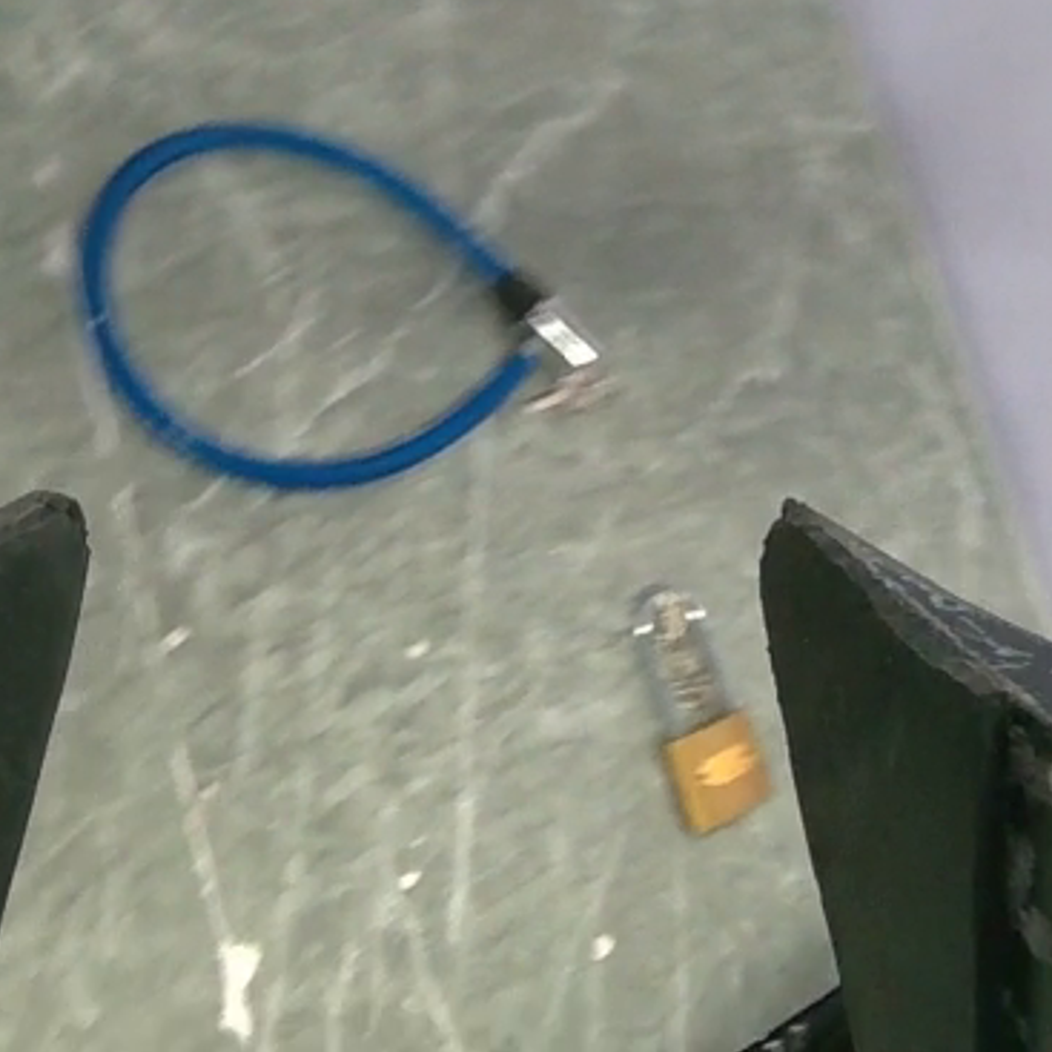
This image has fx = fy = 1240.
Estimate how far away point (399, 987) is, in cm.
50.2
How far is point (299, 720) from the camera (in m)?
0.51
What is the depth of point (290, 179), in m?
0.59
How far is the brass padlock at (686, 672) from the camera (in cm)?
60.0
